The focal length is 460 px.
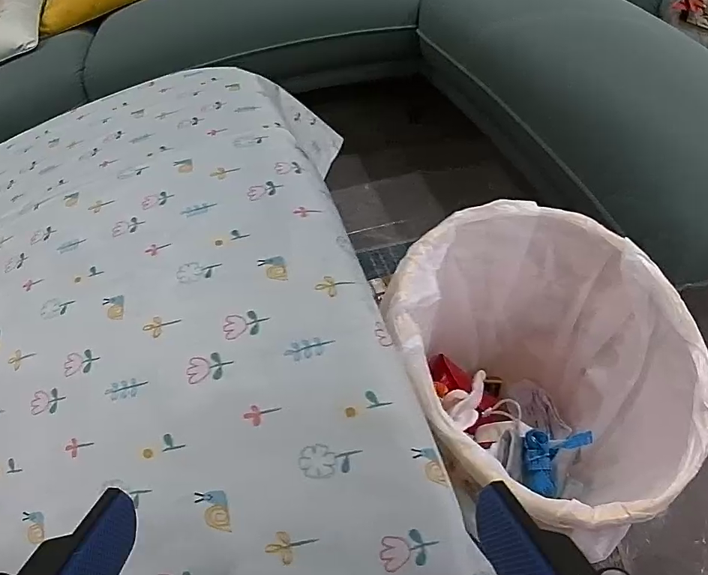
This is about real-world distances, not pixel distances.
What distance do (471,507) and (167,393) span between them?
17.6 cm

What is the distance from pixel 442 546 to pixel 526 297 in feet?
0.979

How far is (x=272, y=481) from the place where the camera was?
0.184 m

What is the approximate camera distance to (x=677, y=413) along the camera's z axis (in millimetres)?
274

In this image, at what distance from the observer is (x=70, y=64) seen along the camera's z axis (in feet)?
2.403

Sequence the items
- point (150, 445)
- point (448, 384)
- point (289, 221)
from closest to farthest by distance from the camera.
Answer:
1. point (150, 445)
2. point (289, 221)
3. point (448, 384)

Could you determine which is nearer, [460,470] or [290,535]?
[290,535]

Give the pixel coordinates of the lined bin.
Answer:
(639, 321)

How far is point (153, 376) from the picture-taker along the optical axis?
21.7 cm

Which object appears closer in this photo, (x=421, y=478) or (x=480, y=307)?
(x=421, y=478)

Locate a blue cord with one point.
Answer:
(545, 456)

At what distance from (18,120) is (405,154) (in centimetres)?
85.9

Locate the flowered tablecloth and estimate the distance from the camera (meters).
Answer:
(121,351), 0.227 meters

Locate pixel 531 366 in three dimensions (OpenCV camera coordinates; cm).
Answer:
(19.2, 7.9, 46.6)

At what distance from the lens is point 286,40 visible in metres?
0.824

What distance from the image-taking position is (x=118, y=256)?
274 mm

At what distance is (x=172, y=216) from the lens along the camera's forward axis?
11.63 inches

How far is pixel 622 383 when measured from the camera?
1.169ft

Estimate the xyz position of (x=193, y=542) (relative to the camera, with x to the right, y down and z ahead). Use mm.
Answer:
(-67, 107, 165)

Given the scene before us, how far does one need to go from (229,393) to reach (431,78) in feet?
3.123
